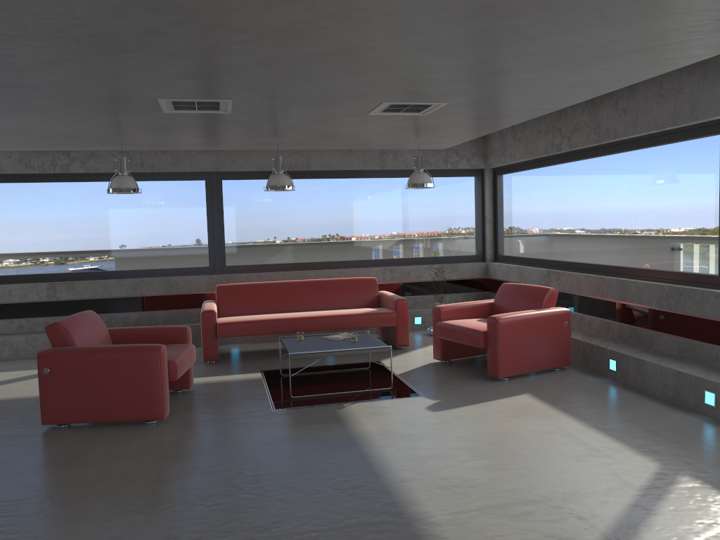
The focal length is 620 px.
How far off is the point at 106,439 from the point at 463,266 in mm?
6325

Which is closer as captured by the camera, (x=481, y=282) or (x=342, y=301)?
(x=342, y=301)

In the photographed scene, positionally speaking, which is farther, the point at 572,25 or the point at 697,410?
the point at 697,410

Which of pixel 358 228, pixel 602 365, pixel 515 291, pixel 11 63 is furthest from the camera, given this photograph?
pixel 358 228

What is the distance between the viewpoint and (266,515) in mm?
3554

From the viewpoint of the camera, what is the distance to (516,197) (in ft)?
30.6

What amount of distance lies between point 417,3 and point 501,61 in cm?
126

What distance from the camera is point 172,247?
9.04 metres

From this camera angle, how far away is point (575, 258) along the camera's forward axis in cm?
787

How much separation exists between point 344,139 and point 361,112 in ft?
5.76

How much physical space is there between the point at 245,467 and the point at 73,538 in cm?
119

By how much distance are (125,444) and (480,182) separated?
6.95 metres

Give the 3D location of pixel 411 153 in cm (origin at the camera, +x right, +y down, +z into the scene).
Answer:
(80, -179, 960)

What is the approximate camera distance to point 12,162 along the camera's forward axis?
8.36m

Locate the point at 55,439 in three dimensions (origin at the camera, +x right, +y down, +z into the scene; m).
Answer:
(-2.44, 1.35, 4.99)

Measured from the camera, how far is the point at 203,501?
376 cm

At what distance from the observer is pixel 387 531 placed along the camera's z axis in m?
3.34

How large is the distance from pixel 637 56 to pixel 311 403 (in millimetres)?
3855

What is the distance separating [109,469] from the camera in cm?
432

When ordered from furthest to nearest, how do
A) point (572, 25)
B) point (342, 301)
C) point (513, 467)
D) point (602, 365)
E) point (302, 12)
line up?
point (342, 301)
point (602, 365)
point (513, 467)
point (572, 25)
point (302, 12)

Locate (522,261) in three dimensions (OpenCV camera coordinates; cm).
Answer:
(238, -13, 912)

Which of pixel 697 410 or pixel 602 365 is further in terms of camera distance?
pixel 602 365

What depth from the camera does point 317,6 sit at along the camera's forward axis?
9.37ft
